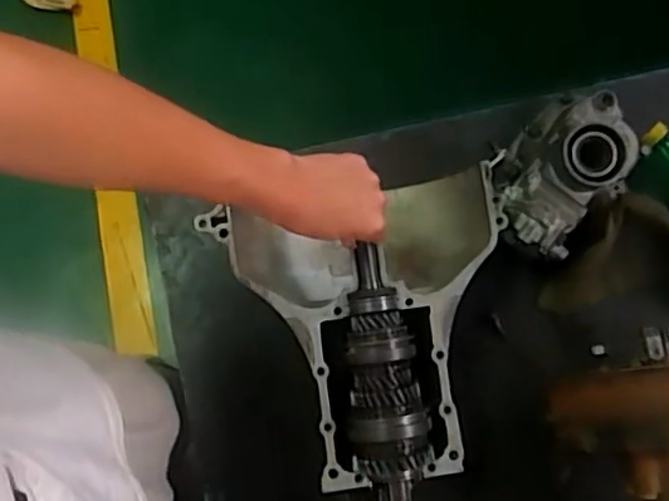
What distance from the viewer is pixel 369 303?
658 mm

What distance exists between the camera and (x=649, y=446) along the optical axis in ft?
1.83

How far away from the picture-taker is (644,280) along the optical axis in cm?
78.1

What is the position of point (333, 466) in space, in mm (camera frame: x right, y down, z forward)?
(0, 204, 661)

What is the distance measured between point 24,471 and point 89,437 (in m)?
0.10

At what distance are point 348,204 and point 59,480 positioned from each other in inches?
11.83

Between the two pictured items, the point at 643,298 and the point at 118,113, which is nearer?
the point at 118,113

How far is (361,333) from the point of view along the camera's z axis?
0.66 m

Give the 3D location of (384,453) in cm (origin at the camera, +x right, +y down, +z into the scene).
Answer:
(4.5, 18.4, 63.0)

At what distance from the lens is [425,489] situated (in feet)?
2.30

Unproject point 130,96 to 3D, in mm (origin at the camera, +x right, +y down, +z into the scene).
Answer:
(-130, -98, 450)

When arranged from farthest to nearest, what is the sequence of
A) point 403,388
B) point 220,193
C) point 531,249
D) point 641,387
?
1. point 531,249
2. point 403,388
3. point 641,387
4. point 220,193

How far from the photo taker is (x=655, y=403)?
55.8 cm

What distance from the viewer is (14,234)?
1.46 m

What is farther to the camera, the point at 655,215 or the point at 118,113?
the point at 655,215

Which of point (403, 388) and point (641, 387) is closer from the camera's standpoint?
point (641, 387)

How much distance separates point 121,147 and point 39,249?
113.3 cm

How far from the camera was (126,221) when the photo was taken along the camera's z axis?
1.40m

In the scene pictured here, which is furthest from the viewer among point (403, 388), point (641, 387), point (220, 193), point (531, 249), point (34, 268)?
point (34, 268)

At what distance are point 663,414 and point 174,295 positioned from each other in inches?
20.85

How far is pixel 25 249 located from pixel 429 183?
3.347 feet

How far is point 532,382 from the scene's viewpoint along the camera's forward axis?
76.3 cm

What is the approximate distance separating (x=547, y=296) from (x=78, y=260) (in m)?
1.07
